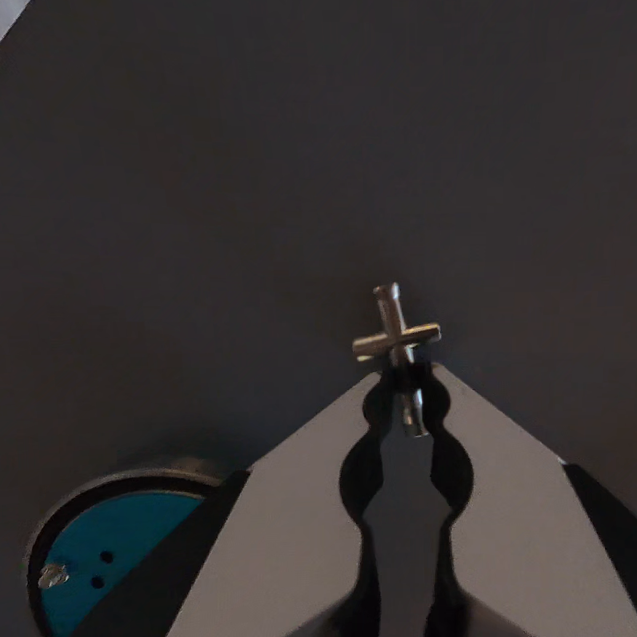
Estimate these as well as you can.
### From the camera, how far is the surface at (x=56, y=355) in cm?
17.4 centimeters.

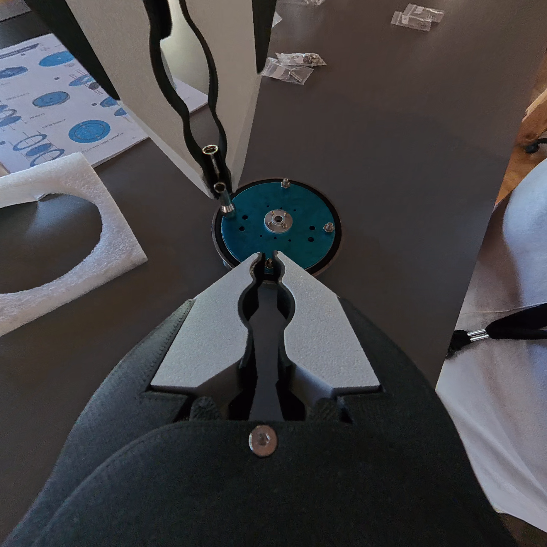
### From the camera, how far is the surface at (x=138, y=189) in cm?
21.3 centimeters.

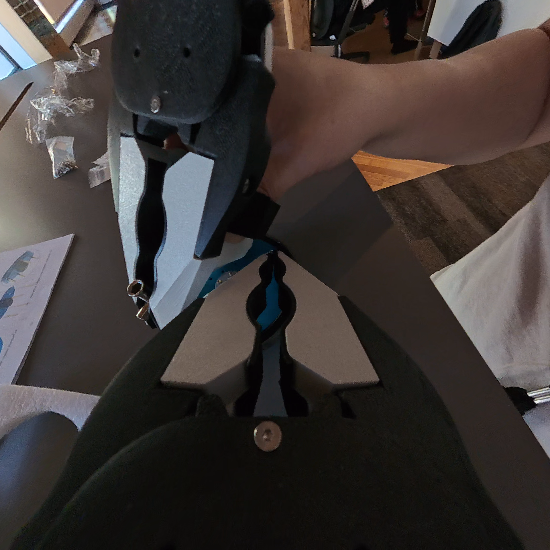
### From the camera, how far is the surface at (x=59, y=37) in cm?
397.4 centimeters.

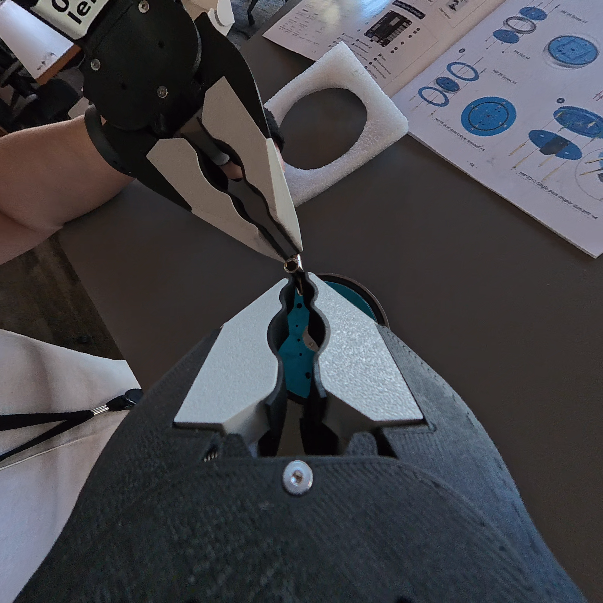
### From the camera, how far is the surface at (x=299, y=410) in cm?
18.9 centimeters.

